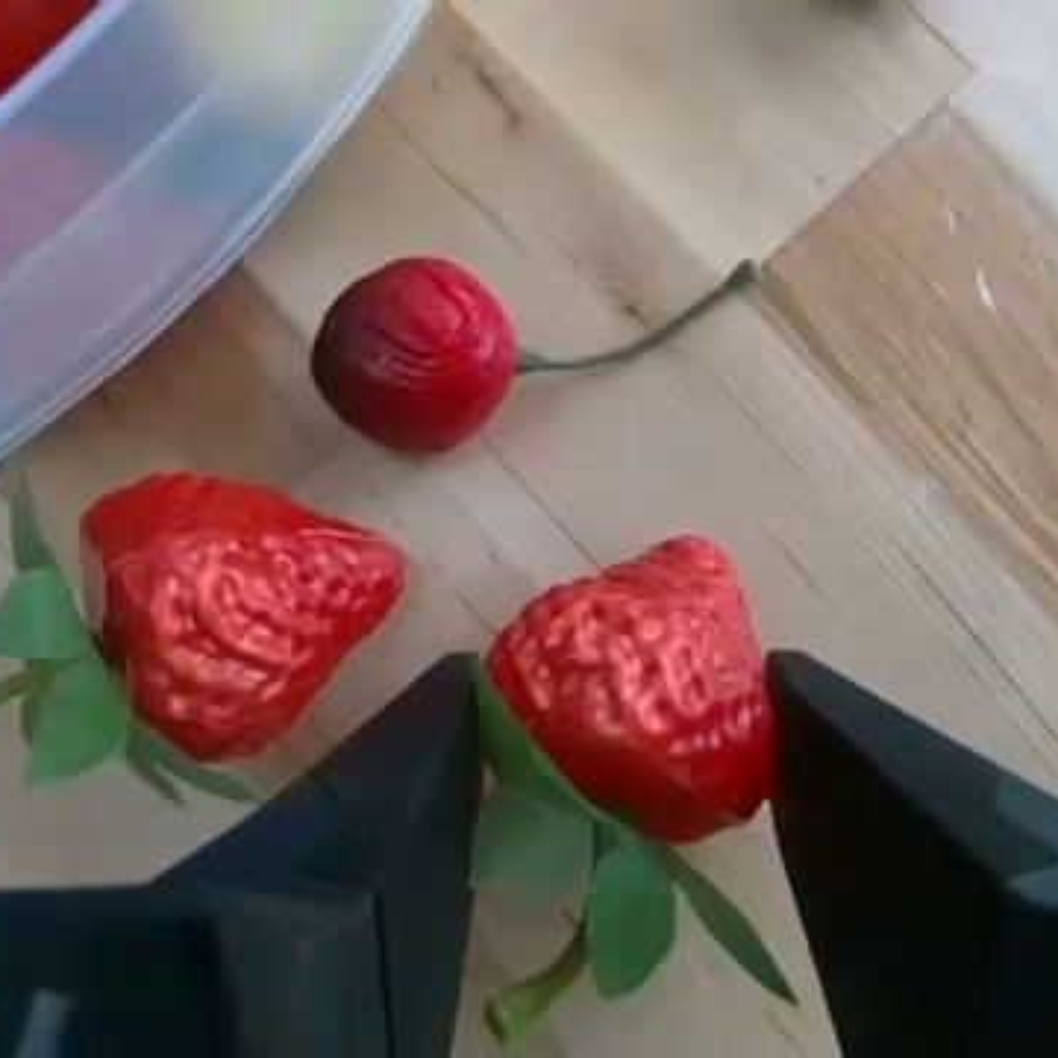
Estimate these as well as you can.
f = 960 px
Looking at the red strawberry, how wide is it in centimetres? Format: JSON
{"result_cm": 2.4}

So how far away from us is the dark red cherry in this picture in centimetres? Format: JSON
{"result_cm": 10.5}

